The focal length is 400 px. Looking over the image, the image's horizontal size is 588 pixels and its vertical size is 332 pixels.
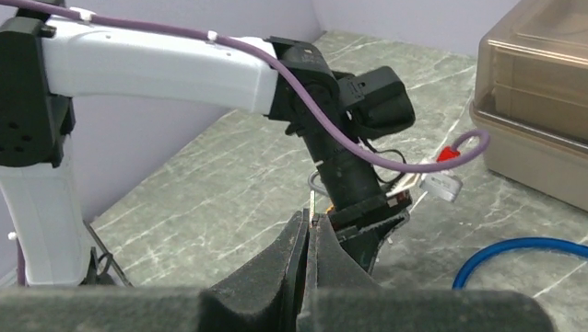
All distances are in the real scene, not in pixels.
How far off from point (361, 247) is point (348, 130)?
0.406ft

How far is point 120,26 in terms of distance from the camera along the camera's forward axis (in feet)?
1.108

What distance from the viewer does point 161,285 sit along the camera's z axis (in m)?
0.627

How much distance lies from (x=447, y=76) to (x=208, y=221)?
503 mm

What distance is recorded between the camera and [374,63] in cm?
83.8

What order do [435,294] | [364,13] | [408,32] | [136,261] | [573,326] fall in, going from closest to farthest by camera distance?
[435,294] < [573,326] < [136,261] < [408,32] < [364,13]

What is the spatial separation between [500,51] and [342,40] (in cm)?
57.7

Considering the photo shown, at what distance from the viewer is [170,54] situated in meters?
0.332

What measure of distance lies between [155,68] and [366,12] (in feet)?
2.186

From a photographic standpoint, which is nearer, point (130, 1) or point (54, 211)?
point (54, 211)

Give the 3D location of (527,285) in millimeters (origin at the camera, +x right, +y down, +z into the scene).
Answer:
(265, 136, 429)

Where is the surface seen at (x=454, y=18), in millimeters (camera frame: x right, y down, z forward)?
(300, -274, 722)

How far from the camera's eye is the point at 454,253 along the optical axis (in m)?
0.487

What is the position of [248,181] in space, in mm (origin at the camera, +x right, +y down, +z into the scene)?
(-79, 28, 721)

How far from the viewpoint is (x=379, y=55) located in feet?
2.797

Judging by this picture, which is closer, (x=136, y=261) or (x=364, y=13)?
(x=136, y=261)

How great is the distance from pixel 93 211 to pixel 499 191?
2.451 feet

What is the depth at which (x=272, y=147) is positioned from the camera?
762mm

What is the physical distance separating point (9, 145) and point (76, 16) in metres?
0.116

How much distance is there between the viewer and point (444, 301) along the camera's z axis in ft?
0.104

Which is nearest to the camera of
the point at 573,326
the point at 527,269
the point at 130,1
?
the point at 573,326

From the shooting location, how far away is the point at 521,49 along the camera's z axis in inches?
15.65

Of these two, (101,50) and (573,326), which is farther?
(573,326)
